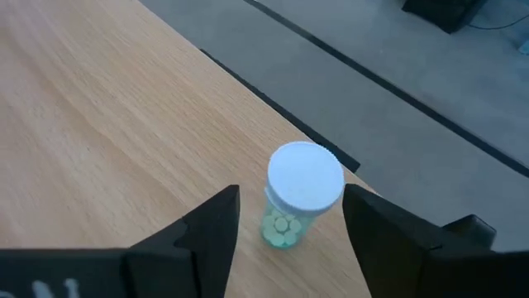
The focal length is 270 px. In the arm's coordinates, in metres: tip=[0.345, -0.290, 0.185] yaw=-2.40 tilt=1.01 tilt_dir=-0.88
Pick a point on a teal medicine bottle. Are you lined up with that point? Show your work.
Teal medicine bottle: pixel (302, 194)
Where the gripper would land if it went straight down: (293, 195)
Gap right in the image ≈ 0.000 m
Gap up in the image ≈ -0.009 m
Image right, in the arm's axes = (cos(yaw), sin(yaw)) = (cos(-2.40), sin(-2.40)) = (-0.737, -0.675)
Image up, in the arm's axes = (-sin(yaw), cos(yaw)) = (0.675, -0.737)
Move = gap right × image right + gap up × image up = 0.000 × (-0.737, -0.675) + (-0.009) × (0.675, -0.737) = (-0.006, 0.007) m
New position = tip + move = (0.345, -0.290) + (-0.006, 0.007) = (0.339, -0.283) m
Distance to move = √((-0.006)² + 0.007²) = 0.009 m
Lined up (within 0.02 m)? 0.009 < 0.02, so yes
